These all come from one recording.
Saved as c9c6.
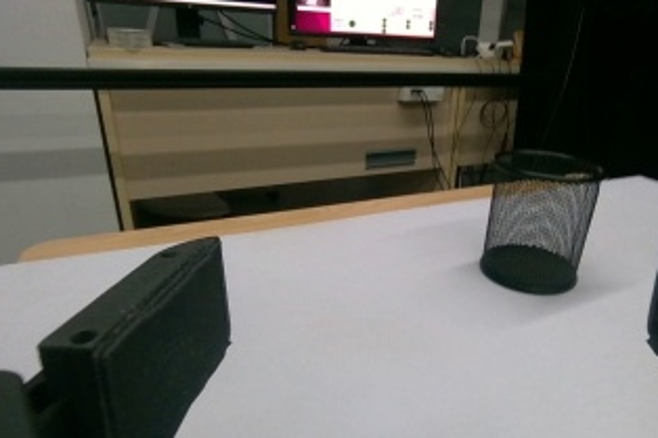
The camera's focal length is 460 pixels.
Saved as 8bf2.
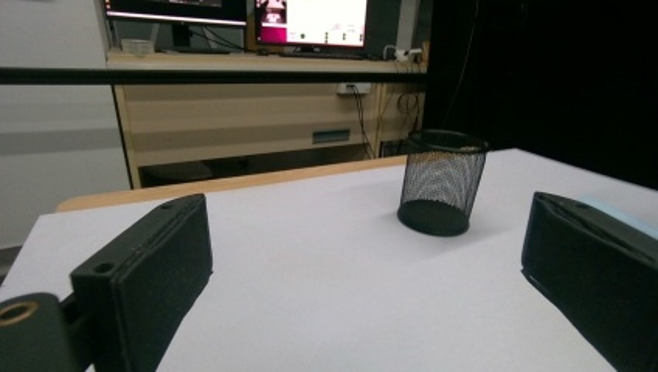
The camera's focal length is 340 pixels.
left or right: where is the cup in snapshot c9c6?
Right
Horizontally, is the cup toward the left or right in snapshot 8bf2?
Right
